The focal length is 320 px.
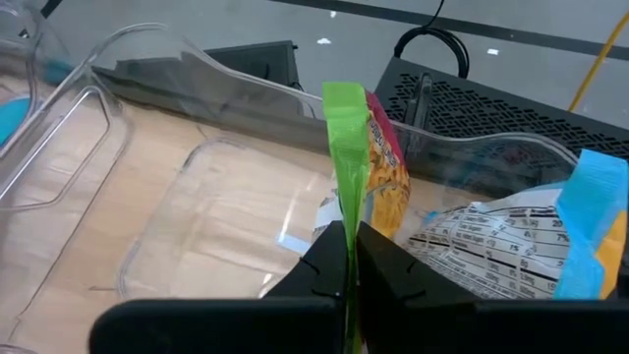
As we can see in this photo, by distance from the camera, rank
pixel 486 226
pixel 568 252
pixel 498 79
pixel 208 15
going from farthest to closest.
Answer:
pixel 208 15 > pixel 498 79 > pixel 486 226 > pixel 568 252

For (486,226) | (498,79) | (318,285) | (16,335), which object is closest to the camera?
(318,285)

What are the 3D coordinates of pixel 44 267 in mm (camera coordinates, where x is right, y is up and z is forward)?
(-203, -67, 236)

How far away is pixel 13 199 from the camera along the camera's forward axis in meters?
0.258

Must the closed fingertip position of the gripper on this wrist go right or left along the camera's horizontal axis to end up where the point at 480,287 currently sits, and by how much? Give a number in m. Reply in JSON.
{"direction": "right", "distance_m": 0.050}

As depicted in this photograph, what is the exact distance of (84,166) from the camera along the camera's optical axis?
0.874ft

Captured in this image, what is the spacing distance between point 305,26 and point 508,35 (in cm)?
88.4

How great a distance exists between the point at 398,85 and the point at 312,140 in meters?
0.411

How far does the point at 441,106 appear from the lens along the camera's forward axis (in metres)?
0.573

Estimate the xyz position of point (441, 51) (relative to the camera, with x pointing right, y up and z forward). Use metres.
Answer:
(0.483, 0.488, 1.212)

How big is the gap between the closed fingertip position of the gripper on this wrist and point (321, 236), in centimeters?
2.0

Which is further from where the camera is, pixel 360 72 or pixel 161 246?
pixel 360 72

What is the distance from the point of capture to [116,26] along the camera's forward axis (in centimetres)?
153.7

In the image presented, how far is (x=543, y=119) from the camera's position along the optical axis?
1.801 feet

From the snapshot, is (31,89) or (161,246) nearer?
(161,246)

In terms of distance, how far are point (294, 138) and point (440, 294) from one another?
20.6 centimetres

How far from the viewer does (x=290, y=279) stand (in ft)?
0.215

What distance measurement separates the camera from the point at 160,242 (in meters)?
0.236

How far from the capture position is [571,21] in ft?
4.452

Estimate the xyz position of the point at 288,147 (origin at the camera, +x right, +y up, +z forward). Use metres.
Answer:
(-0.022, 0.026, 0.258)

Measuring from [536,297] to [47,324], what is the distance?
291 millimetres

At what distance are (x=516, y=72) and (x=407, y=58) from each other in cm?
46.4

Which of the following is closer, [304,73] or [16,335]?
[16,335]

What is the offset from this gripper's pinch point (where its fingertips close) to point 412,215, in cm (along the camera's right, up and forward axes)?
(5.9, -0.8, 12.0)

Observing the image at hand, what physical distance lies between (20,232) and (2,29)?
151 millimetres

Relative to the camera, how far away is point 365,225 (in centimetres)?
9.9

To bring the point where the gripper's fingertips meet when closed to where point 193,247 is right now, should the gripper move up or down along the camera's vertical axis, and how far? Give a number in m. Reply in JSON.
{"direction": "down", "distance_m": 0.032}
